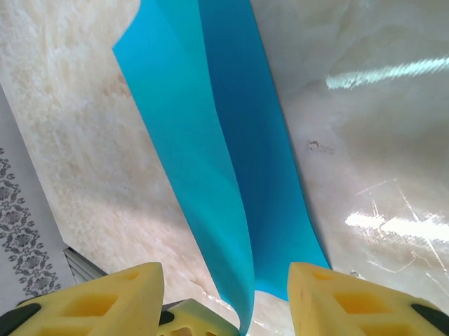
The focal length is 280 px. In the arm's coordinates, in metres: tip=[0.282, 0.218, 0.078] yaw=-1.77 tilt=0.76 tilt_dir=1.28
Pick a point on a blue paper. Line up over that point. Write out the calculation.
Blue paper: pixel (191, 55)
Going straight down, the gripper lands at: (320, 201)
Error right in the picture: about -0.089 m
Error up in the picture: about 0.070 m
Picture right, in the arm's axes = (cos(yaw), sin(yaw)) = (cos(-1.77), sin(-1.77)) = (-0.198, -0.980)
Picture up, in the arm's axes = (-sin(yaw), cos(yaw)) = (0.980, -0.198)
Move = error right * picture right + error up * picture up = -0.089 * (-0.198, -0.980) + 0.070 * (0.980, -0.198) = (0.086, 0.073) m
Target = tip + move = (0.282, 0.218) + (0.086, 0.073) = (0.368, 0.291) m
Distance to move = sqrt(0.086^2 + 0.073^2) = 0.113 m
Lined up before moving (within 0.02 m)? 0.113 >= 0.02, so no
